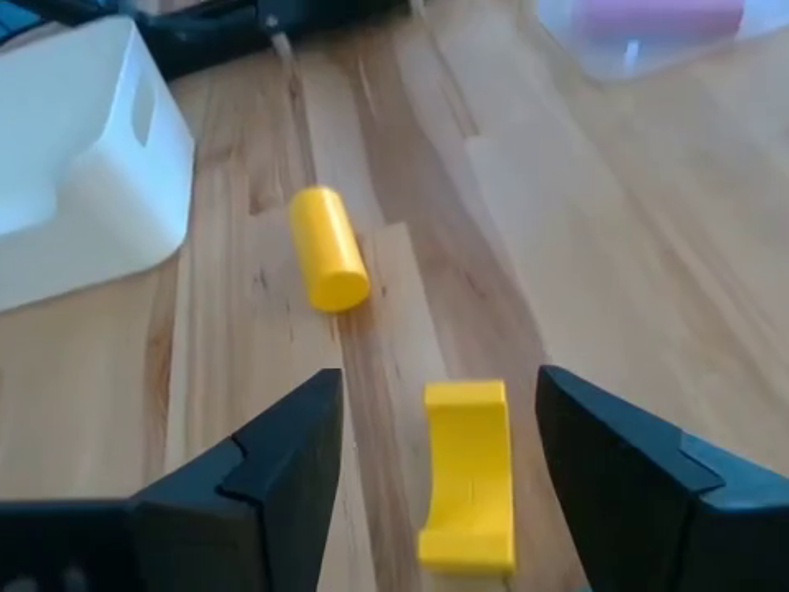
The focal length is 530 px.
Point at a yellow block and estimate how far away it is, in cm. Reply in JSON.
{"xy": [467, 543], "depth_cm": 16.8}
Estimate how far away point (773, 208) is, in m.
0.24
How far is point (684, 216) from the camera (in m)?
0.25
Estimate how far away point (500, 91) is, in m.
0.33
